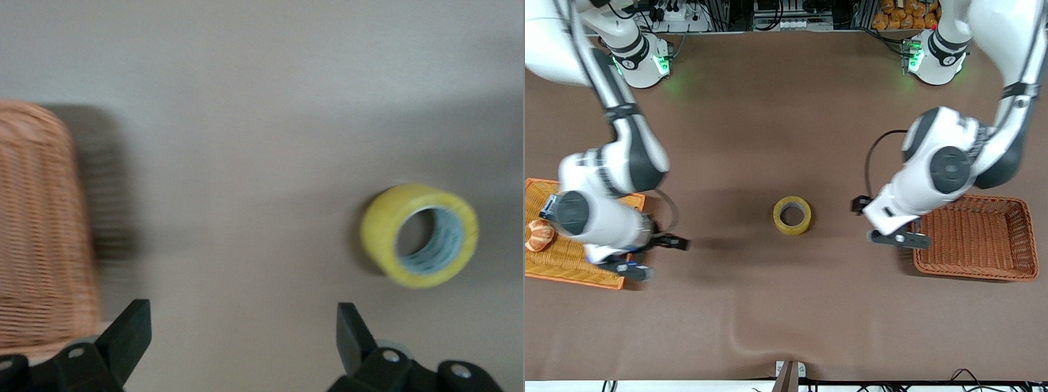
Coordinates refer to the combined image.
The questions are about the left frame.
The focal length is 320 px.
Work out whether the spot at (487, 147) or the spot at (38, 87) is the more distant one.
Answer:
the spot at (487, 147)
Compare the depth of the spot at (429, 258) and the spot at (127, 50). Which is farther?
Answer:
the spot at (429, 258)
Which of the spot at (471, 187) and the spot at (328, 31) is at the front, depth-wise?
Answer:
the spot at (328, 31)
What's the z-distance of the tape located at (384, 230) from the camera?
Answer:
33 centimeters
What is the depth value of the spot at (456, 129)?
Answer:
36 centimeters
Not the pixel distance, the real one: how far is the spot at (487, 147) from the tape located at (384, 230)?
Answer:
17 centimeters
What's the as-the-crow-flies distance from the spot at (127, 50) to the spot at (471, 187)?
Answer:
41 centimeters
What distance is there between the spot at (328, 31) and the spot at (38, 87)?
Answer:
29 centimeters
